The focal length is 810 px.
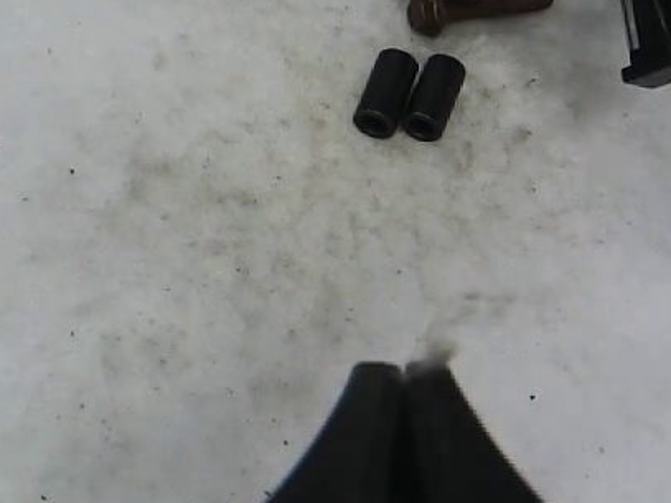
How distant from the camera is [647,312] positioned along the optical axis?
0.326 m

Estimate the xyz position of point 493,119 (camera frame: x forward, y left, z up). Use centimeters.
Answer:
(34.2, -6.8, 5.6)

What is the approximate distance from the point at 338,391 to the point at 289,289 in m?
0.040

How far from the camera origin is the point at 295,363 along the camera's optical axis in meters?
0.286

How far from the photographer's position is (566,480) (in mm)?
294

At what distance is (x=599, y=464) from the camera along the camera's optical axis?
299 millimetres

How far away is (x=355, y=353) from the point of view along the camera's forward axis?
293 millimetres

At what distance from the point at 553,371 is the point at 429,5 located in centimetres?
16.0

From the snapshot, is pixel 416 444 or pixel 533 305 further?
pixel 533 305

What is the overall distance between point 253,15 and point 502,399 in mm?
181

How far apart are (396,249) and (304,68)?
8.5 centimetres

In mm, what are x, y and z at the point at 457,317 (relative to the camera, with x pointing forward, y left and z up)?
(306, -46, -25)

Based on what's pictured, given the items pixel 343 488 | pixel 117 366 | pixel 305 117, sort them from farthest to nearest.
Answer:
pixel 305 117, pixel 117 366, pixel 343 488

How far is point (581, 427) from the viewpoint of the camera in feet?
0.992

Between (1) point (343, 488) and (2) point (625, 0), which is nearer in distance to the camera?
(1) point (343, 488)

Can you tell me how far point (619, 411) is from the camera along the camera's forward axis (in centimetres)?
30.8

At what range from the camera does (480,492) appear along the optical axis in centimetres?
8.2
